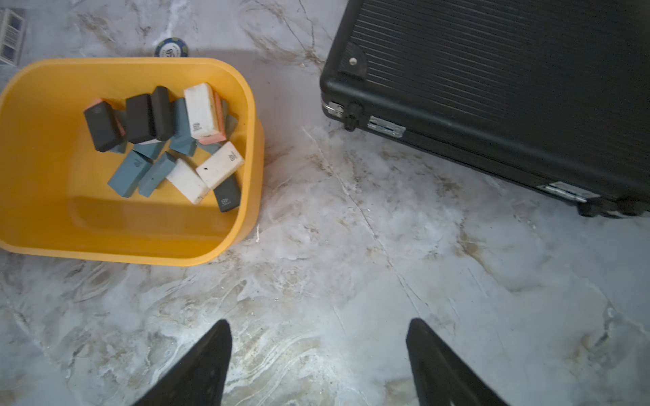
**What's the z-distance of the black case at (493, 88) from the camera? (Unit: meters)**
~0.178 m

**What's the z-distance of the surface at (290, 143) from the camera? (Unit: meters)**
~0.250 m

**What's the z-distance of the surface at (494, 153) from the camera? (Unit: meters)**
~0.186 m

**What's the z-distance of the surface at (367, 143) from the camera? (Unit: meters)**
~0.243 m

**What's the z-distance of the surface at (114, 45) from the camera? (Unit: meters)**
~0.281 m

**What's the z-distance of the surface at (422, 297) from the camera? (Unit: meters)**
~0.225 m

